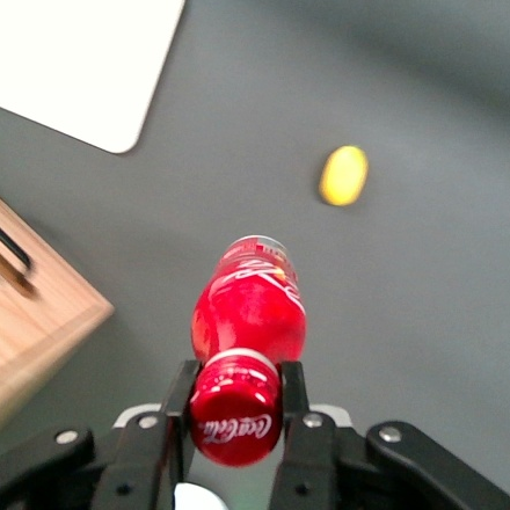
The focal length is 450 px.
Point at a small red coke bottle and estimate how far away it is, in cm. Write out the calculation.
Location: (249, 312)
Opposite edges: (193, 350), (300, 352)
Span in the image = √((300 − 193)² + (352 − 350)²) = 107 px
Physical span ≈ 4.2 cm
Depth = focal length × physical span ÷ span in the image = 450 × 4.2 ÷ 107 = 17.7 cm
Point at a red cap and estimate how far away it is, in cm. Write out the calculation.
Location: (237, 400)
Opposite edges: (235, 349), (235, 466)
Span in the image = 466 − 349 = 117 px
Physical span ≈ 3.3 cm
Depth = focal length × physical span ÷ span in the image = 450 × 3.3 ÷ 117 = 12.7 cm
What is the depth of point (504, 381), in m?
0.686
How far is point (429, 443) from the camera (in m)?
0.097
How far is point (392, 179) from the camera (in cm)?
64.9
